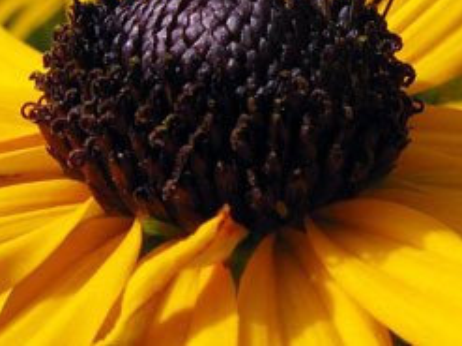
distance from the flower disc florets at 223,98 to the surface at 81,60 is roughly 8 millimetres
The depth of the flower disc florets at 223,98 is 82 millimetres.
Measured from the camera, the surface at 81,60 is 84 millimetres away.
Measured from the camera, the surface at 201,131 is 81 millimetres away.
